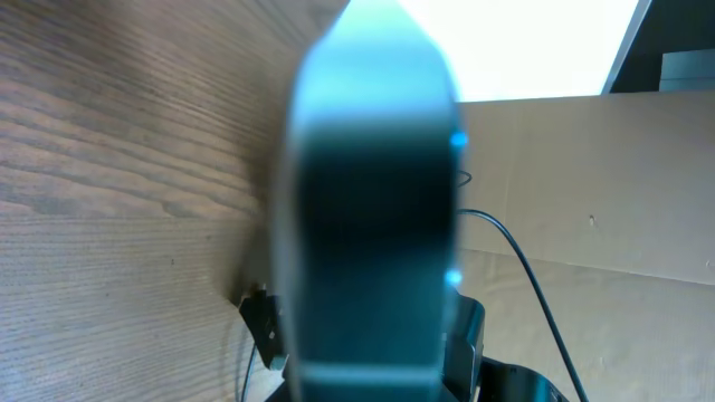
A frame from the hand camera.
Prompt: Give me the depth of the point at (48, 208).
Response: 21.6 centimetres.

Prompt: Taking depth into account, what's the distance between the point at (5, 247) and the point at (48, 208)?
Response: 2.9 centimetres.

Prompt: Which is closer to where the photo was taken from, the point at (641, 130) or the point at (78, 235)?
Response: The point at (78, 235).

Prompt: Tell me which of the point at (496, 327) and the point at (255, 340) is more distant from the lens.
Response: The point at (496, 327).

